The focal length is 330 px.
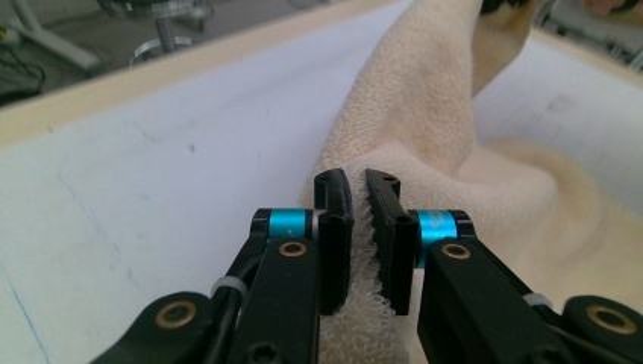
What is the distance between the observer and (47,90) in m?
1.248

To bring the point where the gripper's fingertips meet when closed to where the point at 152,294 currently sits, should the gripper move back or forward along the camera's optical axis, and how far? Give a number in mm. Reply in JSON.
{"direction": "forward", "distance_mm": 92}

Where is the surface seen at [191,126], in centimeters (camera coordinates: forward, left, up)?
(30.4, 12.0, 5.1)

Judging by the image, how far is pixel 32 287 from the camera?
0.201 meters

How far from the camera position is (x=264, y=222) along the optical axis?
0.086m

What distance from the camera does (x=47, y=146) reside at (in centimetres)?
27.1

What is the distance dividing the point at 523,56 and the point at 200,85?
0.442 metres

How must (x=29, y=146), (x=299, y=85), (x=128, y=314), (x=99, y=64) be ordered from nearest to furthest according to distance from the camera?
(x=128, y=314)
(x=29, y=146)
(x=299, y=85)
(x=99, y=64)

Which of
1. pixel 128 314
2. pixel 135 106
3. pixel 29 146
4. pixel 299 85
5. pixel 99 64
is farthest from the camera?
pixel 99 64

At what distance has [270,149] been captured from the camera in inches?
11.66

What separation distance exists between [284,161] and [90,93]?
0.209 metres

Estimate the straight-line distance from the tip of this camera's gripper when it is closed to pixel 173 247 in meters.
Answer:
0.163

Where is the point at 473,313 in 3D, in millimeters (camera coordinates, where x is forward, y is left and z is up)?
(54, -25, -22)

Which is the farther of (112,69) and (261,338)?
(112,69)

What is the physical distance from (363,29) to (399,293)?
459 millimetres

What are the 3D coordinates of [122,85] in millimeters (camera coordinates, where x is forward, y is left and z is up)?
(334, 204, 98)

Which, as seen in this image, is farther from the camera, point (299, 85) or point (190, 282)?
point (299, 85)

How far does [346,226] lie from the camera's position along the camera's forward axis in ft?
0.260

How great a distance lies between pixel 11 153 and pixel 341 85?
306mm

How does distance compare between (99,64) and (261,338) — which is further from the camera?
(99,64)

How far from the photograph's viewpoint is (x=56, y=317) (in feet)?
0.628

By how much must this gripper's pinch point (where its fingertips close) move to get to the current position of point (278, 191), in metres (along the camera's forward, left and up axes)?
(0.153, 0.045, 0.000)

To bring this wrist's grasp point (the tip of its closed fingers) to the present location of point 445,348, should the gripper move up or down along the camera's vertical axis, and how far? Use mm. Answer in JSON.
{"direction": "down", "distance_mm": 27}

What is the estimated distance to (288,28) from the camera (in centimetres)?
45.1

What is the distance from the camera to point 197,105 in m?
0.323

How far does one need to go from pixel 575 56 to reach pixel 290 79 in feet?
1.430

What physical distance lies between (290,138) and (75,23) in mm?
1811
